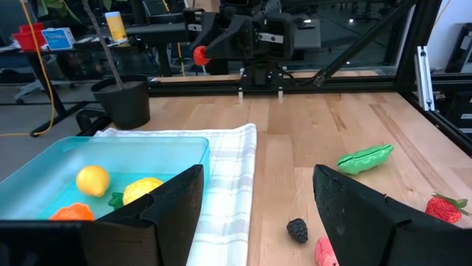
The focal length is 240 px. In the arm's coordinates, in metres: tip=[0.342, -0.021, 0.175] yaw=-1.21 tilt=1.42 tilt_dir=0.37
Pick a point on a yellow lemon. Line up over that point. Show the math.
Yellow lemon: at (140, 188)
Going straight down, the gripper lands: below the image
Error right in the image: about -0.143 m
Error up in the image: about 0.146 m
Image right, in the arm's axes = (cos(yaw), sin(yaw)) = (cos(-1.21), sin(-1.21)) = (0.353, -0.936)
Image up, in the arm's axes = (-sin(yaw), cos(yaw)) = (0.936, 0.353)
Move = error right * image right + error up * image up = -0.143 * (0.353, -0.936) + 0.146 * (0.936, 0.353) = (0.086, 0.185) m
Target = tip + move = (0.342, -0.021) + (0.086, 0.185) = (0.428, 0.164) m
Length of the move = sqrt(0.086^2 + 0.185^2) = 0.204 m
Lined up to begin with (within 0.02 m)? 0.204 >= 0.02, so no
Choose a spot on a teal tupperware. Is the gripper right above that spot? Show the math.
Teal tupperware: at (38, 191)
Going straight down, the gripper lands: below the image
Error right in the image: about -0.320 m
Error up in the image: about 0.181 m
Image right, in the arm's axes = (cos(yaw), sin(yaw)) = (cos(-1.21), sin(-1.21)) = (0.353, -0.936)
Image up, in the arm's axes = (-sin(yaw), cos(yaw)) = (0.936, 0.353)
Move = error right * image right + error up * image up = -0.320 * (0.353, -0.936) + 0.181 * (0.936, 0.353) = (0.056, 0.363) m
Target = tip + move = (0.342, -0.021) + (0.056, 0.363) = (0.398, 0.342) m
Length of the move = sqrt(0.056^2 + 0.363^2) = 0.367 m
Lined up (within 0.02 m)? 0.367 >= 0.02, so no
